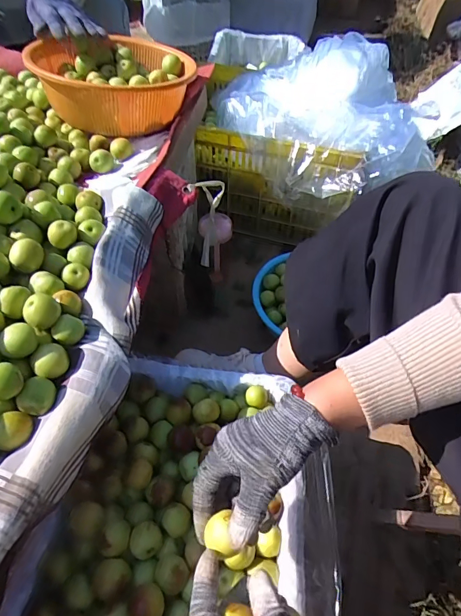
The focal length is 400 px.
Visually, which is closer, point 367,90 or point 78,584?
point 78,584

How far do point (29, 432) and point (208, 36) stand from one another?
2170 mm

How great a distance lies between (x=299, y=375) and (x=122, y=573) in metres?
0.362

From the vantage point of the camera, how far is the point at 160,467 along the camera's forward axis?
49.6 centimetres

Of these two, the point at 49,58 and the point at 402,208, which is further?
the point at 49,58

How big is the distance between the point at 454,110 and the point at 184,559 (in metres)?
1.478

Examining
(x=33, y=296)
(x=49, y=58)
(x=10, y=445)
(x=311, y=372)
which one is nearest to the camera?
(x=10, y=445)

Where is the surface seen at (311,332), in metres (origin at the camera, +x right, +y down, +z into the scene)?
(0.116, 0.035, 0.571)

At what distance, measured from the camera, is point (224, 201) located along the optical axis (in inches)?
41.13

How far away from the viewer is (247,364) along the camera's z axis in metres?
0.695

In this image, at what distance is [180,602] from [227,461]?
189mm

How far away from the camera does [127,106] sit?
621 millimetres

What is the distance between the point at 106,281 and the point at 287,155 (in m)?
0.609

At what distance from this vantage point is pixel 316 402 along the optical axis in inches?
12.82

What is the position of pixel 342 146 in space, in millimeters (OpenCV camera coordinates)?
(238, -342, 839)

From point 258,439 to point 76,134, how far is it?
591 mm

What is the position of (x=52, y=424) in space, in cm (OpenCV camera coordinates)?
(-15.5, 10.2, 34.7)

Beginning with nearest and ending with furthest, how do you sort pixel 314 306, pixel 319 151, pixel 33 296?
1. pixel 33 296
2. pixel 314 306
3. pixel 319 151

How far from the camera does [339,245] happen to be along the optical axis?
1.662 feet

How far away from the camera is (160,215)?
22.24 inches

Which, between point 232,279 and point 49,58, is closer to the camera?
point 49,58

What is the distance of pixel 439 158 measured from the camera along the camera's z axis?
1.352 m

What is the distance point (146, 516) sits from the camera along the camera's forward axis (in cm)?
44.6
